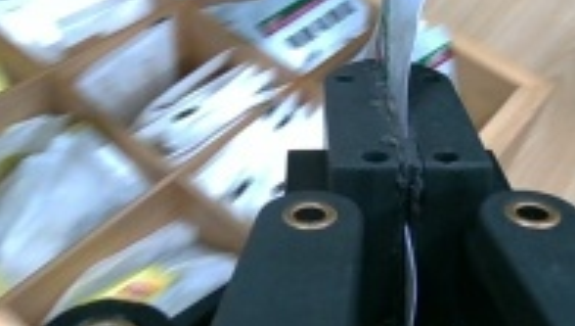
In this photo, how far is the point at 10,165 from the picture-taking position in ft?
0.732

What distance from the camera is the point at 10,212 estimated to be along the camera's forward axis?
0.700 feet

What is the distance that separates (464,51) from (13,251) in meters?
0.196

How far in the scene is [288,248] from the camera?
72mm

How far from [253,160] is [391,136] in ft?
0.447

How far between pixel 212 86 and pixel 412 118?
6.71 inches

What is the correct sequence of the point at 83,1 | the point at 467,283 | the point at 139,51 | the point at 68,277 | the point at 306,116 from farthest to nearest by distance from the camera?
the point at 83,1 → the point at 139,51 → the point at 306,116 → the point at 68,277 → the point at 467,283

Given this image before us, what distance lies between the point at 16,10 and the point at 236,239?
0.515 feet

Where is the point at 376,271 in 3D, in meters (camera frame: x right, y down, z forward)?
(0.012, 0.015, 0.088)

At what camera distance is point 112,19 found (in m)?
0.280

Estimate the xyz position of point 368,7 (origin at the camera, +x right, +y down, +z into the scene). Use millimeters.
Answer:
(39, -75, 301)

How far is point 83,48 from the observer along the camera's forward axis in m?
0.270

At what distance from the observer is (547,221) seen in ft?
0.245

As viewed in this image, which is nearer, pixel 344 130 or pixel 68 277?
pixel 344 130

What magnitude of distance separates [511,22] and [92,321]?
0.421 metres

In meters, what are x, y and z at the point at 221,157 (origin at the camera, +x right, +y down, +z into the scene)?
(-0.023, -0.002, 0.226)

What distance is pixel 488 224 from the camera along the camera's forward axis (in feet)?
0.244

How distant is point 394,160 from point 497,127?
182mm

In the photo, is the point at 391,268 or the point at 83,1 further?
the point at 83,1

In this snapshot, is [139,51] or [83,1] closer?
[139,51]

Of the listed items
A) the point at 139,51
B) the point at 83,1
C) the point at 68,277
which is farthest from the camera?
the point at 83,1

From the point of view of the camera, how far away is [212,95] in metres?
0.251

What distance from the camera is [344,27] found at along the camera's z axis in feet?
0.959
